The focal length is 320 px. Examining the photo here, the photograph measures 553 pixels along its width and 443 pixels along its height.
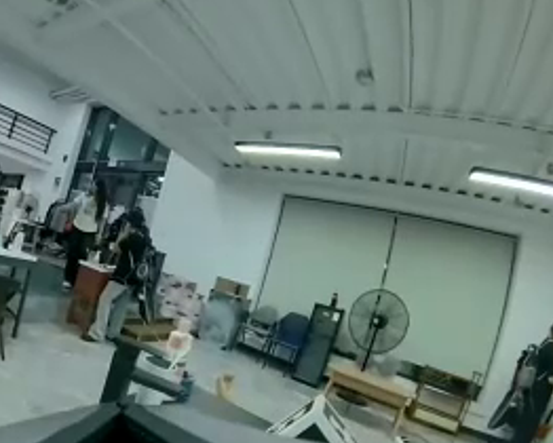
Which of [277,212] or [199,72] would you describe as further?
[277,212]

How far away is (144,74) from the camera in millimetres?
3082

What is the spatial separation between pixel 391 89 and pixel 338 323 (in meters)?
2.811

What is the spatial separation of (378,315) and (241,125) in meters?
3.026

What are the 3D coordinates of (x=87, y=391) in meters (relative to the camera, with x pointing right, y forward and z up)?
(-1.257, 1.800, -1.247)

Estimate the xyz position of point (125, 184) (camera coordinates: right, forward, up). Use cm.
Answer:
(-262.8, 529.8, 72.7)

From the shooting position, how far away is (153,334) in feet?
12.167

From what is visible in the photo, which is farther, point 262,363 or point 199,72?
point 262,363

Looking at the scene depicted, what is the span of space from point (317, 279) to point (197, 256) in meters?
1.924

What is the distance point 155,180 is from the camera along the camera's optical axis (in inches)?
206.27

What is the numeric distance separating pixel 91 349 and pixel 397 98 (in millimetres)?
3705

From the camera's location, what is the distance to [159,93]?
3.465m

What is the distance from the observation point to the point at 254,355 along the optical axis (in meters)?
4.825

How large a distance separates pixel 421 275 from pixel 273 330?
7.362 feet

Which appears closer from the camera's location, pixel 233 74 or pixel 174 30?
pixel 174 30

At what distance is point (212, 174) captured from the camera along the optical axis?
5.164 meters

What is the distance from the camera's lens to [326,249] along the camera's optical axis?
5.142m

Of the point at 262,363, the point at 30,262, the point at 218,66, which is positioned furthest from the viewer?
the point at 262,363

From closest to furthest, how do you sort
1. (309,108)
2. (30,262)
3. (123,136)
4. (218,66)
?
(30,262) → (218,66) → (309,108) → (123,136)

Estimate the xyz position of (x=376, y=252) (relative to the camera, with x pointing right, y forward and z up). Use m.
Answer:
(1.479, 5.016, -0.426)

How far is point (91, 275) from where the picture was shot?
2972mm

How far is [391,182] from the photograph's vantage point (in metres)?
4.973

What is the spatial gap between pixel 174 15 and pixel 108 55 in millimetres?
986
